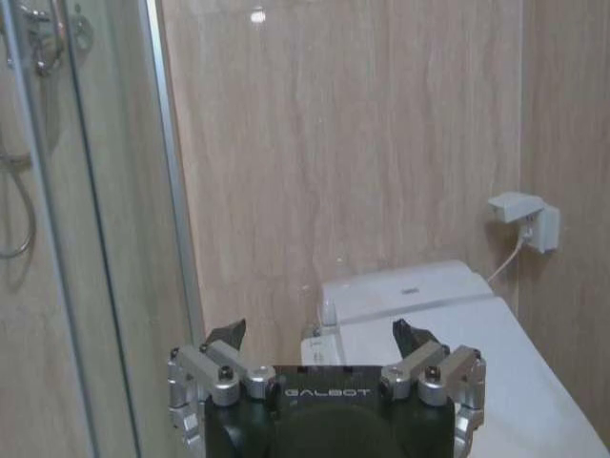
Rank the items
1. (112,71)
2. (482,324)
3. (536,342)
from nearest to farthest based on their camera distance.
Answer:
(482,324), (112,71), (536,342)

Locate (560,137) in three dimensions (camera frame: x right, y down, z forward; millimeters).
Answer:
(700, -199, 850)

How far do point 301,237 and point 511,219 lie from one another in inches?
24.09

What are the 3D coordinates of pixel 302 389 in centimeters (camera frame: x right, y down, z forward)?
(-0.3, 5.3, 14.0)

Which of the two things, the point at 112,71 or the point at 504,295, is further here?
the point at 504,295

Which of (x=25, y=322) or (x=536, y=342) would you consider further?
(x=536, y=342)

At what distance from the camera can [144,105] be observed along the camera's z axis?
86.0 centimetres

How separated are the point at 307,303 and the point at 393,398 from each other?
0.88m

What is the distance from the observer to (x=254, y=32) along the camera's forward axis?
0.90 meters

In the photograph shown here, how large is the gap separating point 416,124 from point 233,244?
2.091 feet

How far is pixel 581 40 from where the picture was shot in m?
0.77

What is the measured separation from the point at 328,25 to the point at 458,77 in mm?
421

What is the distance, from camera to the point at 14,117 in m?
0.85

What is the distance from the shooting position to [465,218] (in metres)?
1.01

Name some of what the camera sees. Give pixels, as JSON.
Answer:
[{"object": "lid", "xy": [486, 372]}]

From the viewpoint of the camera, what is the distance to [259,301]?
0.99m

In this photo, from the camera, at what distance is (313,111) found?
930 mm

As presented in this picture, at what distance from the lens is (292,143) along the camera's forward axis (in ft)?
3.08
